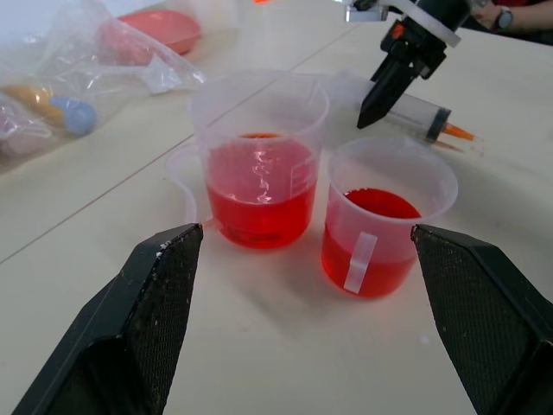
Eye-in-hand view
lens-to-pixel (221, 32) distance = 58cm
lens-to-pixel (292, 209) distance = 24cm
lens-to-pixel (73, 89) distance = 39cm
